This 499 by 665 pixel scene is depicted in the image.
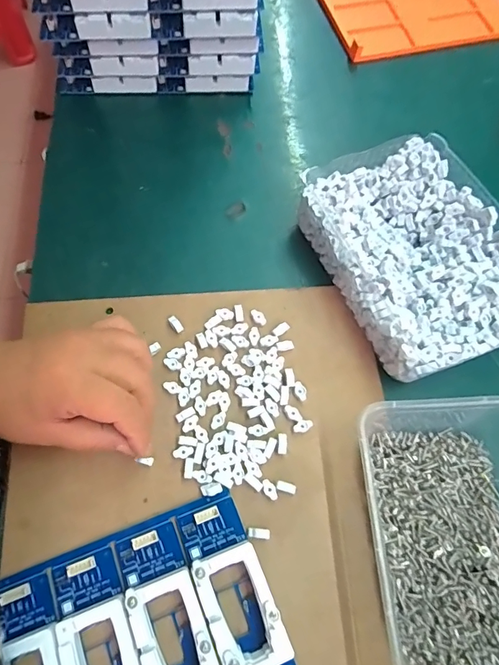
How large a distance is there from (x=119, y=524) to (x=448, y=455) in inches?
8.74

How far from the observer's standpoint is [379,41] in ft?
1.526

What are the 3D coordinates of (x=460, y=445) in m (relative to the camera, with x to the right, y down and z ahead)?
(0.139, 0.077, 0.297)

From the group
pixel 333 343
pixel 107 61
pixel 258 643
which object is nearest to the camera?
pixel 258 643

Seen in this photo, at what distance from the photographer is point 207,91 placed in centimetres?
42.0

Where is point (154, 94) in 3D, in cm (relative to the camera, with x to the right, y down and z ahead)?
(-9.7, -23.5, 41.7)

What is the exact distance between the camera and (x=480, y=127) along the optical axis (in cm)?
44.6

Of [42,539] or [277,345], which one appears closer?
[42,539]

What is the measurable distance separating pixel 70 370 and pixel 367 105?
1.294 feet

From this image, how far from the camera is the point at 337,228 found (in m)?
0.325

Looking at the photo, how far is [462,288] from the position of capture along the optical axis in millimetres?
315

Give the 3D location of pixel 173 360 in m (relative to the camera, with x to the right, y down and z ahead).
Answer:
(-0.057, 0.022, 0.302)

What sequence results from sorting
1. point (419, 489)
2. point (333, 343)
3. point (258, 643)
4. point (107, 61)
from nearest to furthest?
1. point (258, 643)
2. point (419, 489)
3. point (333, 343)
4. point (107, 61)

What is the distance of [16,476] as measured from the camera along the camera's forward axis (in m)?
0.263

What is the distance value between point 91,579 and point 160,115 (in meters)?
0.404

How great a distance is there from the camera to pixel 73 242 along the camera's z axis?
333 mm

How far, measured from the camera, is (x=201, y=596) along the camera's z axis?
0.233 m

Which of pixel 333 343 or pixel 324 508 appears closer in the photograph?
pixel 324 508

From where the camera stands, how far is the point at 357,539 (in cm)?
27.3

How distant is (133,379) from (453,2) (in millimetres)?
543

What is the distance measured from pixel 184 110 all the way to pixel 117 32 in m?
0.085

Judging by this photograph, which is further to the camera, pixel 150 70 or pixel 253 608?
pixel 150 70

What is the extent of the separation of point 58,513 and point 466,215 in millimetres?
366
